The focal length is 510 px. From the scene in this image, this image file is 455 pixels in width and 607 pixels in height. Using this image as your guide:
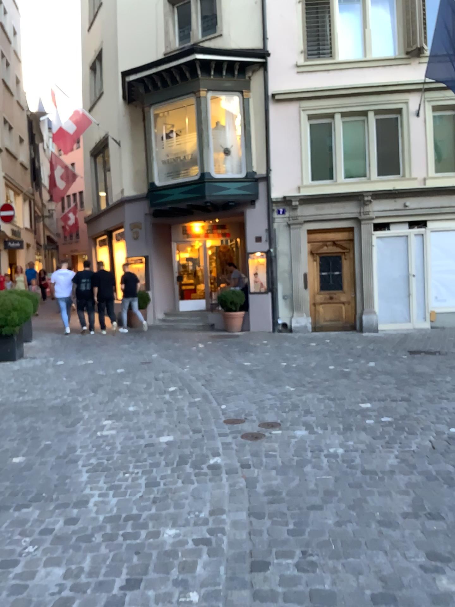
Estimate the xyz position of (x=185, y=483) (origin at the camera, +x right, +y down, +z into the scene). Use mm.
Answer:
(-255, 1142, 3121)

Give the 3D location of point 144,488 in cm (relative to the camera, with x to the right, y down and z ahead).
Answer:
(-49, 115, 307)

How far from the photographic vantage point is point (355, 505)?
108 inches

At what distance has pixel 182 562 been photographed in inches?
88.8

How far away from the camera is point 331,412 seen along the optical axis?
4.59 meters

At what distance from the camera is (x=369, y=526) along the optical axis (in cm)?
249

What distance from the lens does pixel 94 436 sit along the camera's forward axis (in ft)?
13.5

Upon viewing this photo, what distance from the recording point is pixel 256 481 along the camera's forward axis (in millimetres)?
3117

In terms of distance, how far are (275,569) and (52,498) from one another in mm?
1454

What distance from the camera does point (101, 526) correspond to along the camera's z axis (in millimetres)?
2598

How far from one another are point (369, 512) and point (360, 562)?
0.48 meters

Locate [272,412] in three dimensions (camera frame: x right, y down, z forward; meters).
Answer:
(0.42, 1.06, 4.67)

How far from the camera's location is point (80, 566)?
7.32 feet

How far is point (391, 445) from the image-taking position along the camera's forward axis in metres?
3.65
